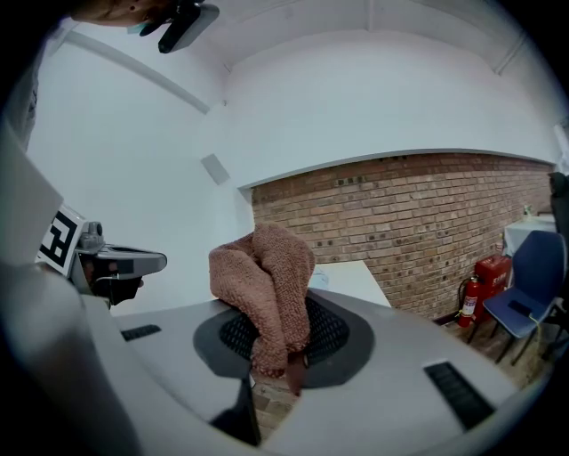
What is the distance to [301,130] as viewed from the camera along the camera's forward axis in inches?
33.56

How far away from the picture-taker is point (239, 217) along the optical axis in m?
1.03

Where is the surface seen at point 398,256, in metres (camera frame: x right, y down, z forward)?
(0.816, 0.225, 0.777)

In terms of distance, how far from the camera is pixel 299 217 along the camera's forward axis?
1035 mm

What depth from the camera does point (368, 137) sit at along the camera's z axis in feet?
2.30

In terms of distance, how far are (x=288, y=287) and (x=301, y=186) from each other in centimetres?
101.0

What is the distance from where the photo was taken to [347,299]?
3.26 inches

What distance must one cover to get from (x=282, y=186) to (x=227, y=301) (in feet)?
3.51

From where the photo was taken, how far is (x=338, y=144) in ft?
2.54

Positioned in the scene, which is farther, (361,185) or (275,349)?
(361,185)

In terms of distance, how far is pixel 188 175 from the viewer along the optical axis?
31.63 inches

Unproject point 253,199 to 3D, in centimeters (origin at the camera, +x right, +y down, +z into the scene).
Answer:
(-27.3, -22.9, 118.4)

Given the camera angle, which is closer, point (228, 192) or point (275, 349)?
point (275, 349)

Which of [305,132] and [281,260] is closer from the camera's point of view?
[281,260]

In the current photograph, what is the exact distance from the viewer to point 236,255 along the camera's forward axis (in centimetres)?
8.9

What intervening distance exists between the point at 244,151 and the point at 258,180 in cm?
30.6
